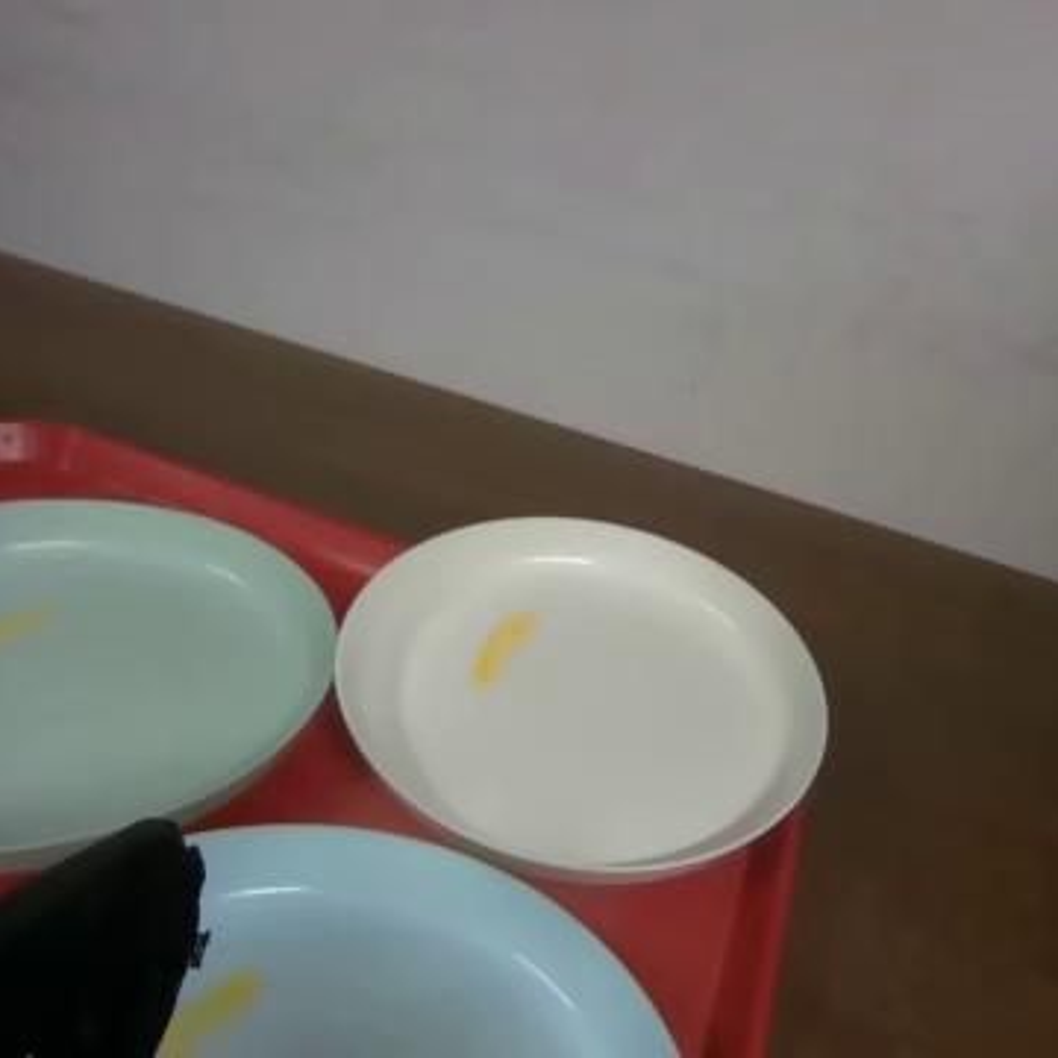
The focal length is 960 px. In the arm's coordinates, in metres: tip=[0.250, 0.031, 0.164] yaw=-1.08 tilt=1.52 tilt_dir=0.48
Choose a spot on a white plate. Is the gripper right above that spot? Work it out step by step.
White plate: pixel (580, 692)
Going straight down, the gripper lands: below the image
Offset right in the image ≈ 0.011 m
Offset up in the image ≈ 0.241 m
Image right, in the arm's axes = (cos(yaw), sin(yaw)) = (cos(-1.08), sin(-1.08)) = (0.471, -0.882)
Image up, in the arm's axes = (-sin(yaw), cos(yaw)) = (0.882, 0.471)
Move = offset right × image right + offset up × image up = 0.011 × (0.471, -0.882) + 0.241 × (0.882, 0.471) = (0.218, 0.104) m
Target = tip + move = (0.250, 0.031) + (0.218, 0.104) = (0.468, 0.135) m
Distance to move = √(0.218² + 0.104²) = 0.242 m
Lined up (within 0.02 m)? 0.242 ≥ 0.02, so no
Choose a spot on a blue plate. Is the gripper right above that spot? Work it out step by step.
Blue plate: pixel (418, 956)
Going straight down, the gripper lands: below the image
Offset right in the image ≈ -0.027 m
Offset up in the image ≈ 0.117 m
Image right, in the arm's axes = (cos(yaw), sin(yaw)) = (cos(-1.08), sin(-1.08)) = (0.471, -0.882)
Image up, in the arm's axes = (-sin(yaw), cos(yaw)) = (0.882, 0.471)
Move = offset right × image right + offset up × image up = -0.027 × (0.471, -0.882) + 0.117 × (0.882, 0.471) = (0.090, 0.079) m
Target = tip + move = (0.250, 0.031) + (0.090, 0.079) = (0.340, 0.110) m
Distance to move = √(0.090² + 0.079²) = 0.120 m
Lined up (within 0.02 m)? 0.120 ≥ 0.02, so no
